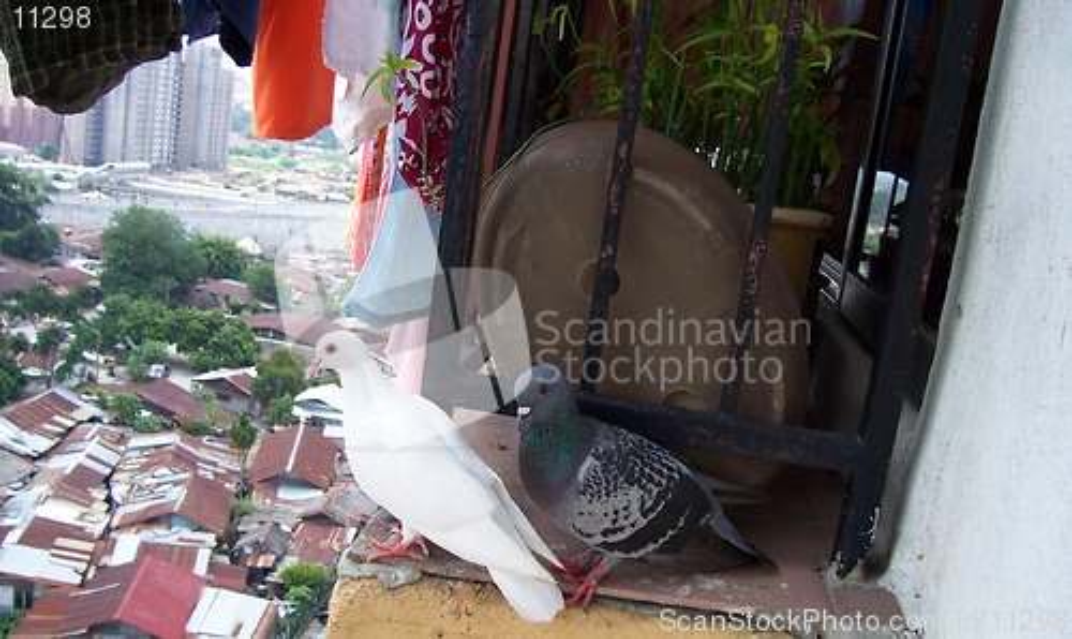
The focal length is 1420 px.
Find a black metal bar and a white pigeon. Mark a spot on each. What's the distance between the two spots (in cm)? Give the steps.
Black metal bar: pixel (727, 434), depth ≈ 147.5 cm
White pigeon: pixel (436, 481), depth ≈ 136.5 cm
Difference in the image plane ≈ 29.7 cm
Depth difference = 147.5 − 136.5 = 11.0 cm
Total distance = √(difference in the image plane² + depth difference²) = √(29.7² + 11.0²) = 31.7 cm
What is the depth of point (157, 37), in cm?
188.0
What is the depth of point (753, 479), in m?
1.585
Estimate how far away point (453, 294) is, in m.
1.589
